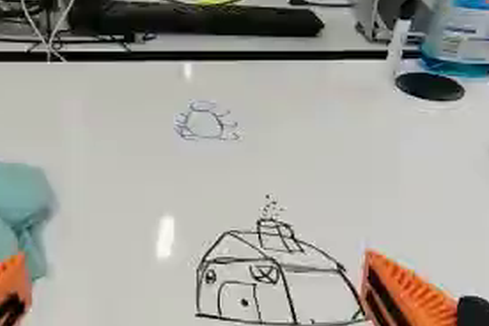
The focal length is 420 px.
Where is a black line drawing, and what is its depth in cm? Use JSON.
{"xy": [202, 121], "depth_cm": 52.3}
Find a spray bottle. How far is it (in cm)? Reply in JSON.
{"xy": [475, 27], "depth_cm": 57.1}
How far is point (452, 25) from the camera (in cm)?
58.2
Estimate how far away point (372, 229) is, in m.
0.374
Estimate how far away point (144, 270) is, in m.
0.339
